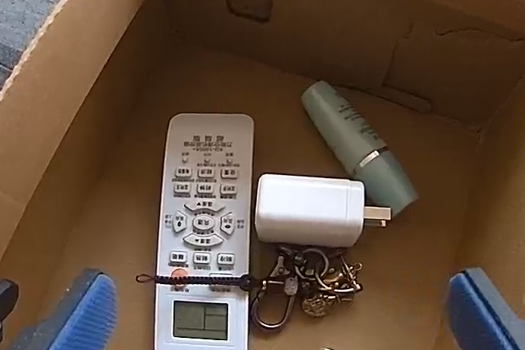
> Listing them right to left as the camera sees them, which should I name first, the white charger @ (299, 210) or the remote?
the white charger
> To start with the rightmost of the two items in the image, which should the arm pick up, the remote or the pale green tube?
the pale green tube
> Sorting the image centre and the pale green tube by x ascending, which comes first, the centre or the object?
the centre
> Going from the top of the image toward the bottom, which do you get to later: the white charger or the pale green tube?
the white charger
